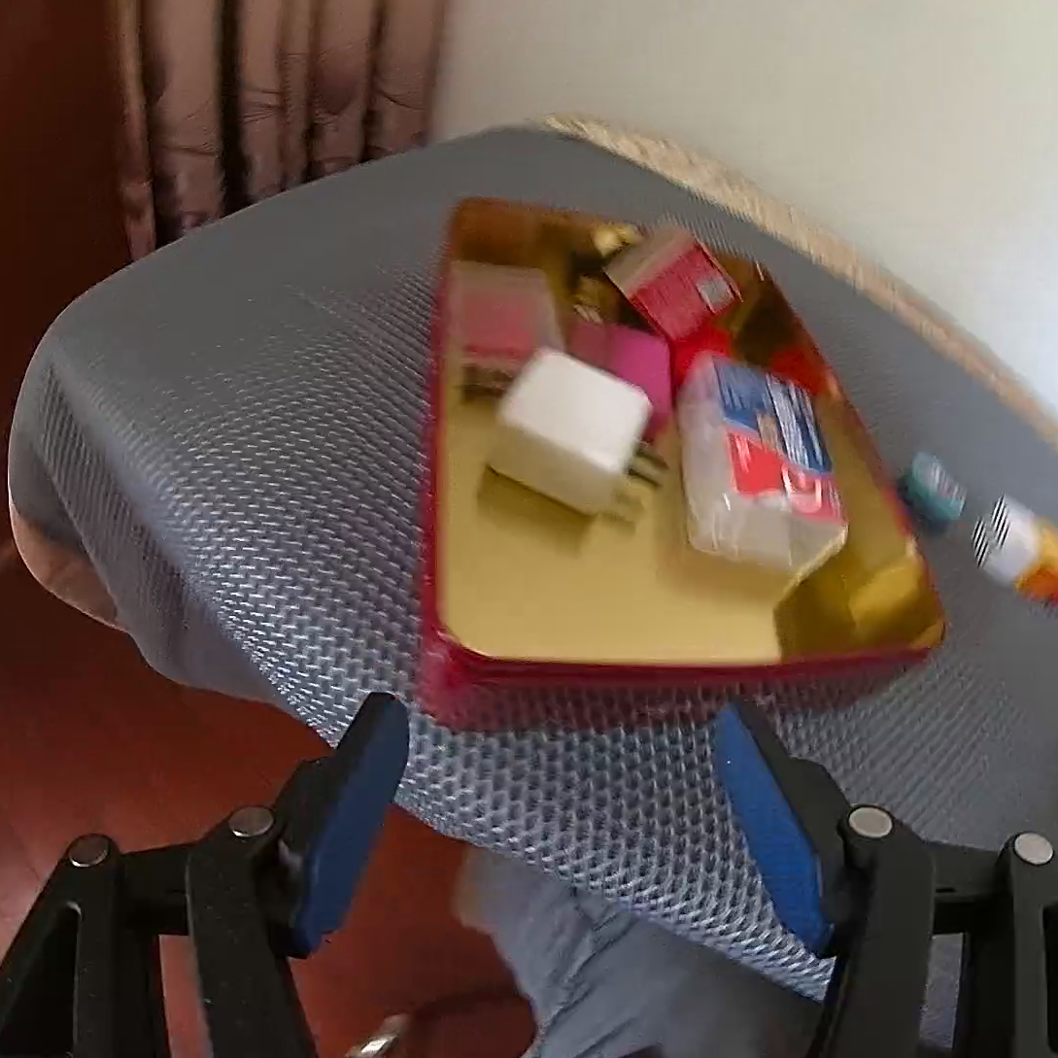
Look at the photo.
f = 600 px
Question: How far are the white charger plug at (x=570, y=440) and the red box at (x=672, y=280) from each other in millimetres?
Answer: Approx. 109 mm

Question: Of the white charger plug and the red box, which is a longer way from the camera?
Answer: The red box

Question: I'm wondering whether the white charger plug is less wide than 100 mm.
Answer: Yep

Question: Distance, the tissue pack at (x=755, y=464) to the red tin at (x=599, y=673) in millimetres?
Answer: Approx. 113 mm

